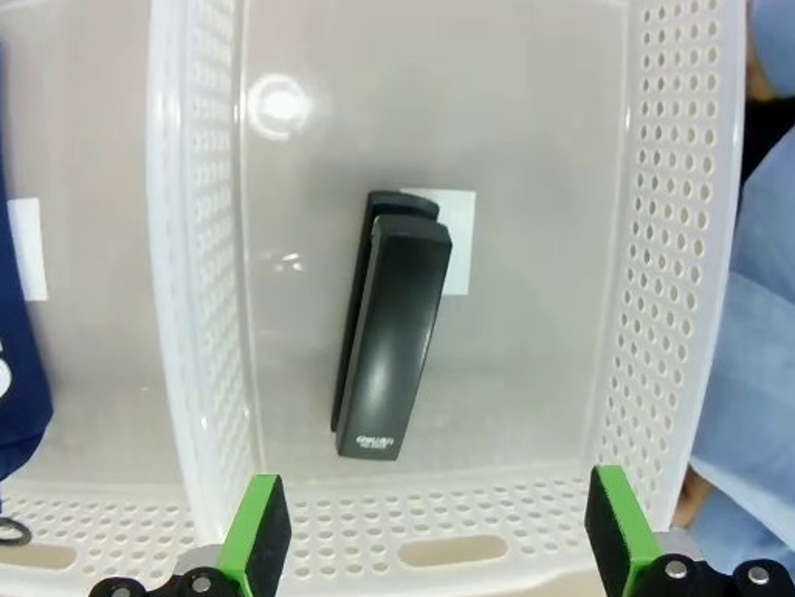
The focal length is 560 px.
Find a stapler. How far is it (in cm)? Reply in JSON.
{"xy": [391, 331], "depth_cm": 21.8}
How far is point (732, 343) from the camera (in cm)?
35.2
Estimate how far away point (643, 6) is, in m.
0.224
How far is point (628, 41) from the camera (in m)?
0.240
